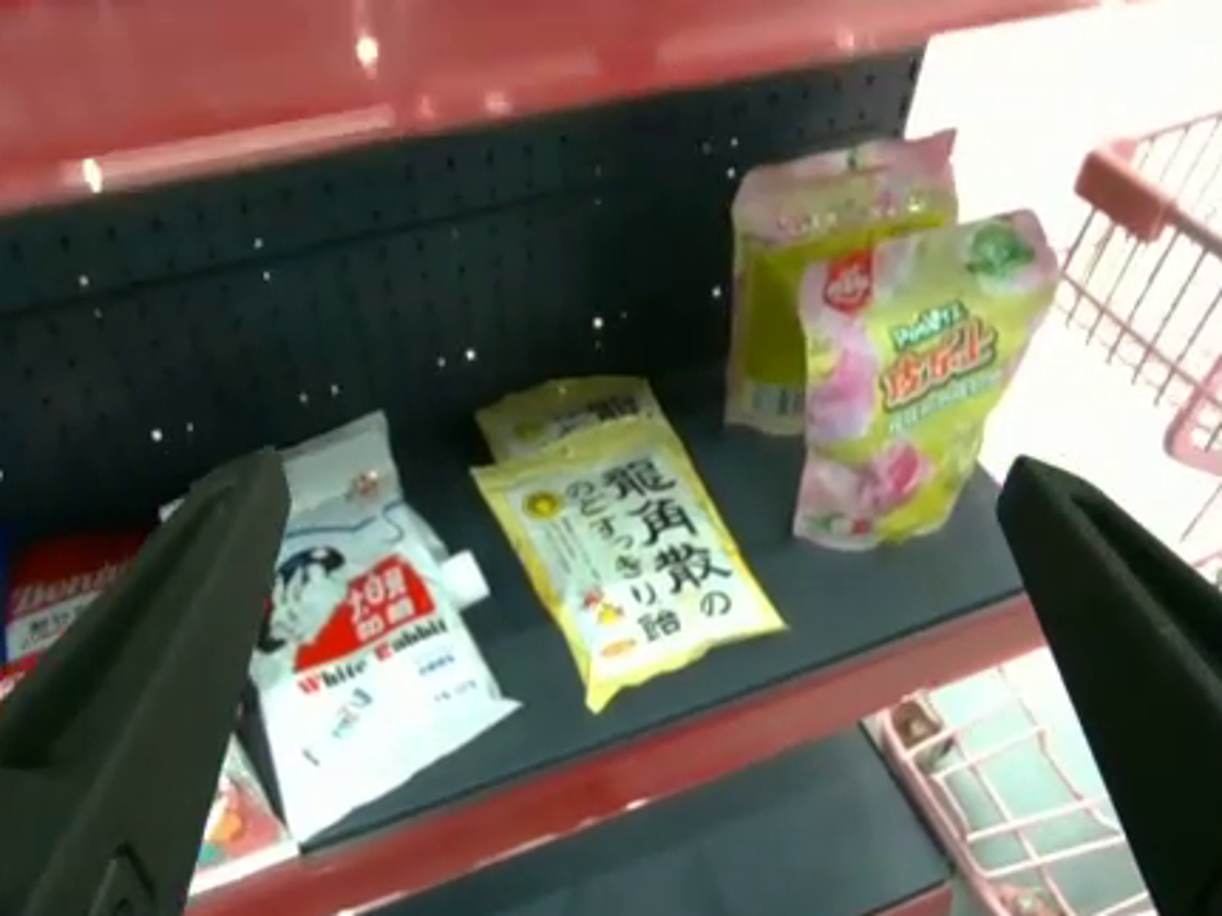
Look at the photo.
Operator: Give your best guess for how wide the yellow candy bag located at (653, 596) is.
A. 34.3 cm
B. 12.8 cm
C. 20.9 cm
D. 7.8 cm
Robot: B.
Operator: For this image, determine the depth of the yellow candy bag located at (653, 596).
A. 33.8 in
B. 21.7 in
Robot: B.
